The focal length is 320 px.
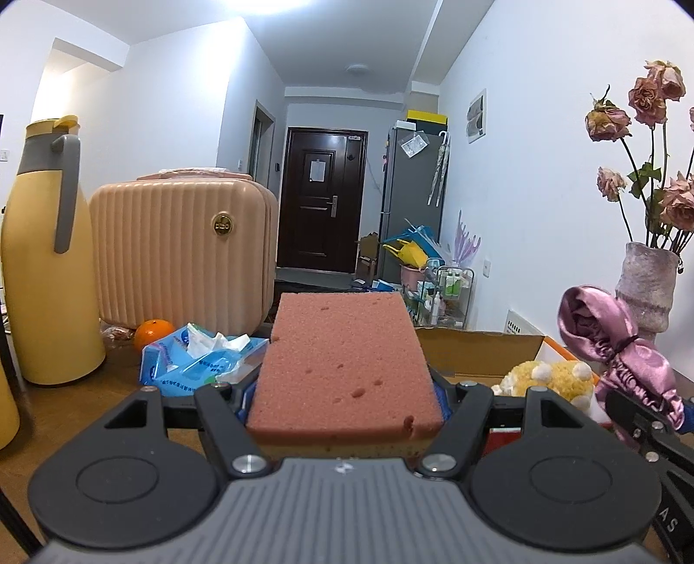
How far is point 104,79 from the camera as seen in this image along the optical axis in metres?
2.133

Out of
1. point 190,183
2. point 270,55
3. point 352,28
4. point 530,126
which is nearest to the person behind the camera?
point 190,183

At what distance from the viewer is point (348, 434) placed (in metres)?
0.095

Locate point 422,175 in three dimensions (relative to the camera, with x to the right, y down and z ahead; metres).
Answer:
(0.706, -1.050, 2.802)

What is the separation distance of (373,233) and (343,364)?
4.487 meters

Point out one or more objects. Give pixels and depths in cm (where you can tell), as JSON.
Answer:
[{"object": "box", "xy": [477, 351], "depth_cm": 41.3}, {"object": "yellow thermos jug", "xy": [44, 259]}, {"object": "yellow plush toy", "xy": [551, 376], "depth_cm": 24.3}, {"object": "blue tissue pack", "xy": [196, 364], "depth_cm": 29.6}, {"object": "pink suitcase", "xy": [181, 250], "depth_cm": 39.5}, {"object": "pink sponge", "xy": [343, 359], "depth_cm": 12.6}]

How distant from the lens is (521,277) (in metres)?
1.346

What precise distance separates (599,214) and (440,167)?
2.163 m

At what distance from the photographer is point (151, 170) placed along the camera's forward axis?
2.369 m

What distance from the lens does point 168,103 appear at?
223.0 centimetres

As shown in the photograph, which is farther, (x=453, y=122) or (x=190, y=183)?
(x=453, y=122)

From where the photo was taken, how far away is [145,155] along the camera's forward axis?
7.660 ft

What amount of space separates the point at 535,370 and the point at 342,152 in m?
4.664

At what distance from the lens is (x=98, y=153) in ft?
7.589

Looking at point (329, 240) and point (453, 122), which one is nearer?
point (453, 122)

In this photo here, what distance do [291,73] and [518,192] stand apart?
3475mm

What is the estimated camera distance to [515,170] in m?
1.407

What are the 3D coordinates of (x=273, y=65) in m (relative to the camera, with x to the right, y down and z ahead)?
(-0.878, -2.738, 3.203)
